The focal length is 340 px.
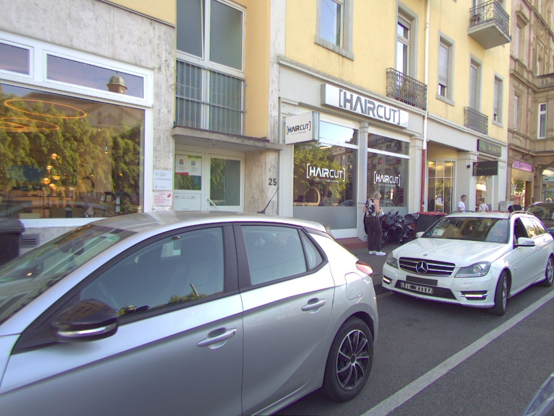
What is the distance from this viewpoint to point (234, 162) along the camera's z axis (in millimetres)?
8306

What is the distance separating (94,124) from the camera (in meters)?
9.78

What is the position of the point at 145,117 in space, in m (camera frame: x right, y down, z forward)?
(-2.29, -1.52, 6.06)

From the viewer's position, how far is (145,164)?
238 inches

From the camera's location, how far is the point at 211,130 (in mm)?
6556

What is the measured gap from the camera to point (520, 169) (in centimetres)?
1904

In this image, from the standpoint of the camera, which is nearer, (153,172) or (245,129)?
(153,172)

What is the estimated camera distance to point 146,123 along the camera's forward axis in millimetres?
6050

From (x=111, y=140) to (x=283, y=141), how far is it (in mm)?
4142

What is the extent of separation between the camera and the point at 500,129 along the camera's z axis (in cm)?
1689

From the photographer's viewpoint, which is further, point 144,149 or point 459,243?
point 144,149

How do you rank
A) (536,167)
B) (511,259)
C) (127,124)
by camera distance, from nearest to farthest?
(511,259) < (127,124) < (536,167)

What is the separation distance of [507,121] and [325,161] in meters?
10.1

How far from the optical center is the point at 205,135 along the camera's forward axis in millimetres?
6481

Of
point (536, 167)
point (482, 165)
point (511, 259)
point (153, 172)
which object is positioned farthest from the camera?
point (536, 167)

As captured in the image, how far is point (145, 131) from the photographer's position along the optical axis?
6047 mm

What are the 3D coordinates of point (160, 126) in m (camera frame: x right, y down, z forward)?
(-2.06, -1.39, 6.14)

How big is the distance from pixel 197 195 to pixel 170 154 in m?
1.02

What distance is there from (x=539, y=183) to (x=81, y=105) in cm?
2613

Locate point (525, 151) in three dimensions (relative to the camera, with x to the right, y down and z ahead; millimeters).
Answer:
(14463, -3148, 19625)

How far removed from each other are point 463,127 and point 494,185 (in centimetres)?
537

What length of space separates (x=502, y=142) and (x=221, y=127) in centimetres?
1587

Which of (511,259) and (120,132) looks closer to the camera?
(511,259)
